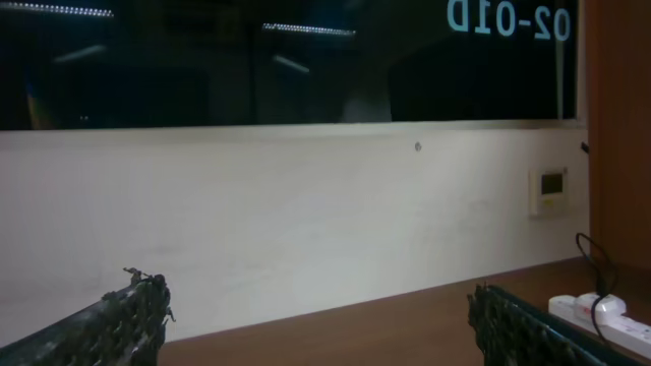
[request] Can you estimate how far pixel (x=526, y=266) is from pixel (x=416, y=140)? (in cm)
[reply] 47.8 centimeters
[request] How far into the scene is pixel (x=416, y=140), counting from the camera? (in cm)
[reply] 74.5 centimeters
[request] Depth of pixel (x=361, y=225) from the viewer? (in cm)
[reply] 71.0 centimeters
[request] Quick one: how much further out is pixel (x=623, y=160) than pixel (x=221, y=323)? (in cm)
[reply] 25.2 centimeters
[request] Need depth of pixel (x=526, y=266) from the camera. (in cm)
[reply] 87.6 centimeters
